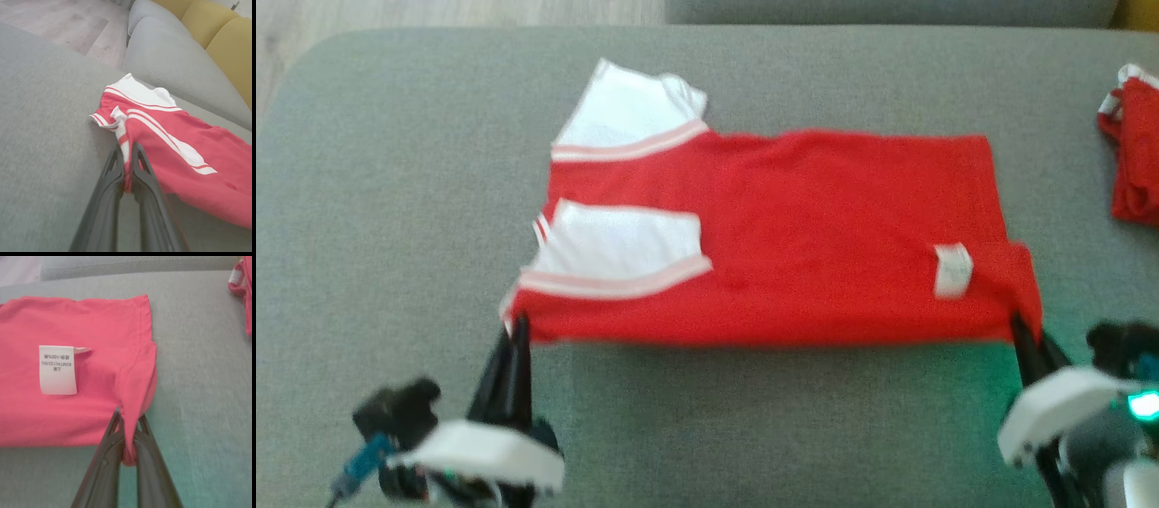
Operator: Along the viewing direction, how far away is the surface at [139, 55] in inches? Number only.
Robot: 29.6
Operator: The surface at [225, 60] — depth in inches? Number only.
Robot: 46.7
Operator: Guess how far the surface at [170, 50] is from the lens. (Unit: inches) Number only.
Robot: 30.8
